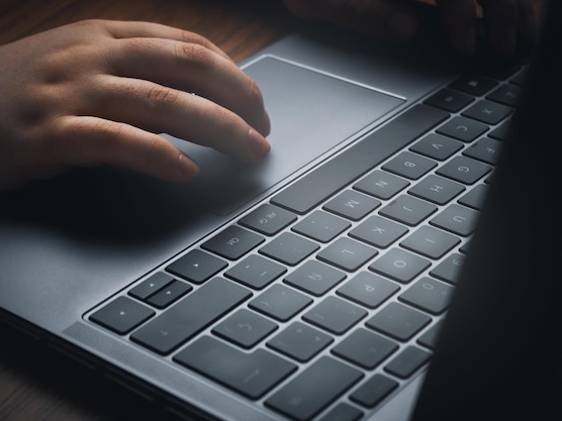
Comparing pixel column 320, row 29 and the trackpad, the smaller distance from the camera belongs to the trackpad.
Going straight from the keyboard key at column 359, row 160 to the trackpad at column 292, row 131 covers 37 millimeters.
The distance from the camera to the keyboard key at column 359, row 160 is 504 millimeters.
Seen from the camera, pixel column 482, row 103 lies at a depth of 542 millimeters.
